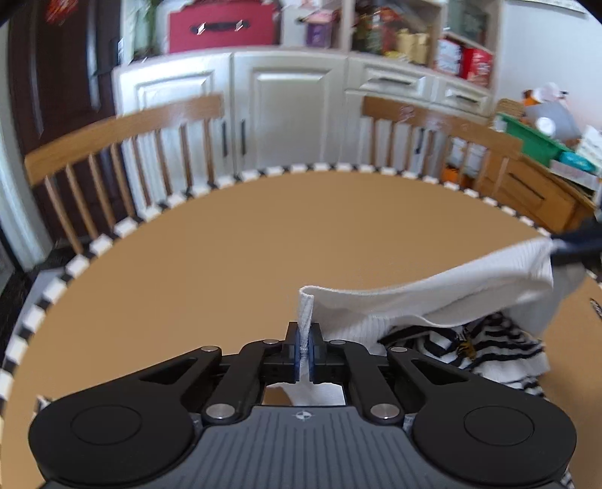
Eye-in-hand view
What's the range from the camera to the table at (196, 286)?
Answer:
Looks like 0.239 metres.
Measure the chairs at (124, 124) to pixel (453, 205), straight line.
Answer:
About 0.645 metres apart.
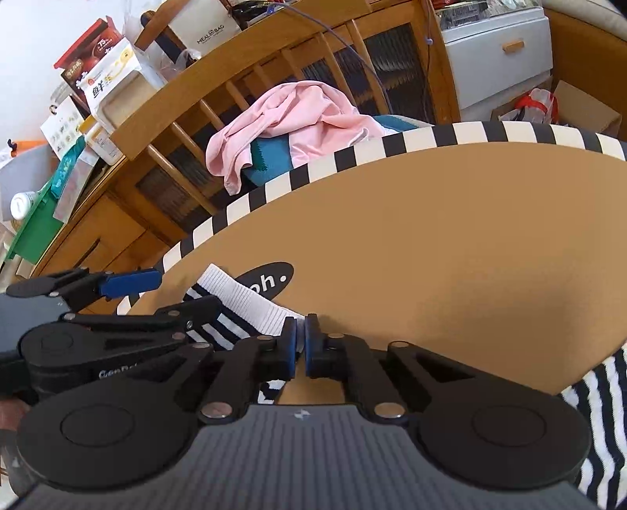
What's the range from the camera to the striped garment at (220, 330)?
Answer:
Looks like 0.191 metres.
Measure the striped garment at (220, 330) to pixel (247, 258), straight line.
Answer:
About 0.061 metres apart.
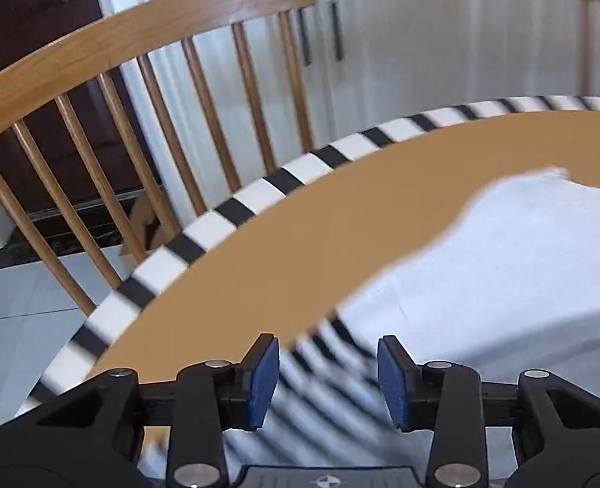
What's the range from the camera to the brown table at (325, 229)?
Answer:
Looks like 0.279 metres.
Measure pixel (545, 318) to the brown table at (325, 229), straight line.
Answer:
About 0.142 metres apart.
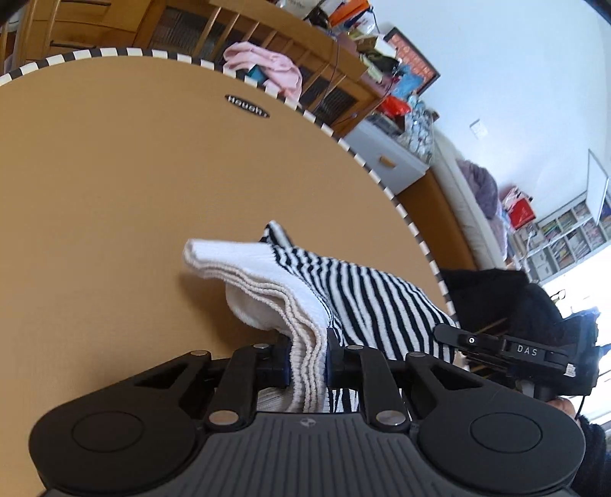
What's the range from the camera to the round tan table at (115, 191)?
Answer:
Looks like 0.182 metres.
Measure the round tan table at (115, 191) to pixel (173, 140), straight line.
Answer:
About 0.093 metres apart.
